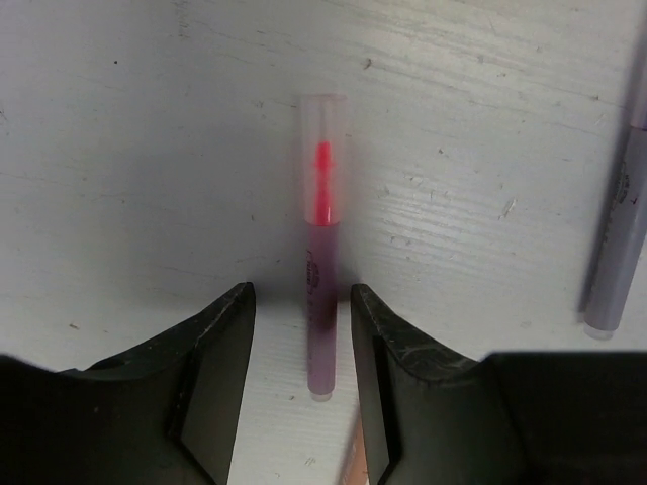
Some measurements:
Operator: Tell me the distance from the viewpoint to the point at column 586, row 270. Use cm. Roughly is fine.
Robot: 15
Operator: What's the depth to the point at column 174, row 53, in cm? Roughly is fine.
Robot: 11
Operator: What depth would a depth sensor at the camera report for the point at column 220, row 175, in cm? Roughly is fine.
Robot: 13
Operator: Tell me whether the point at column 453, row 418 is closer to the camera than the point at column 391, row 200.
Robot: Yes.
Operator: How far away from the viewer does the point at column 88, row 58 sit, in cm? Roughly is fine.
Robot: 11
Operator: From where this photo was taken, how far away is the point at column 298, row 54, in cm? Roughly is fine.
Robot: 11
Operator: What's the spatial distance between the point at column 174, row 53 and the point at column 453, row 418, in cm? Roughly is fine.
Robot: 12
